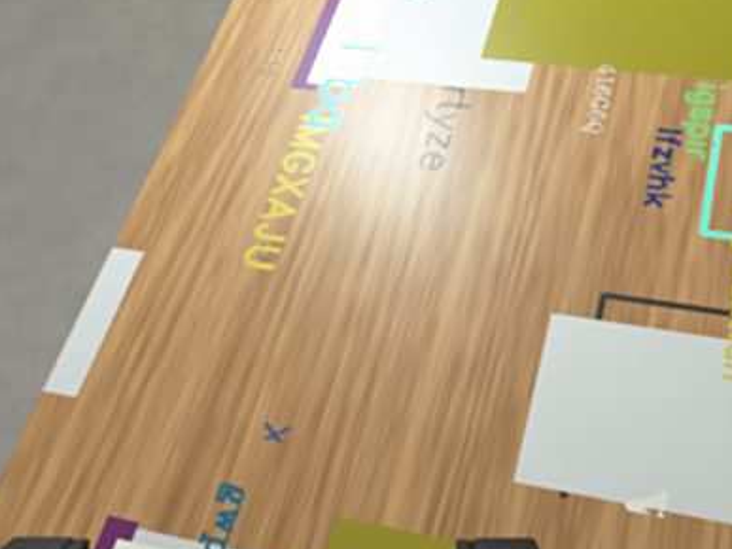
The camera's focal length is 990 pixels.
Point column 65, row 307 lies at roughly 140 centimetres from the camera.
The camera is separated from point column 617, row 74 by 43 centimetres.
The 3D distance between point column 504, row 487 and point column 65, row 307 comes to 115 centimetres.
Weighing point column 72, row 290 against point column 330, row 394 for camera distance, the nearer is point column 330, row 394.
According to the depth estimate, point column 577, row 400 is 36 centimetres from the camera.
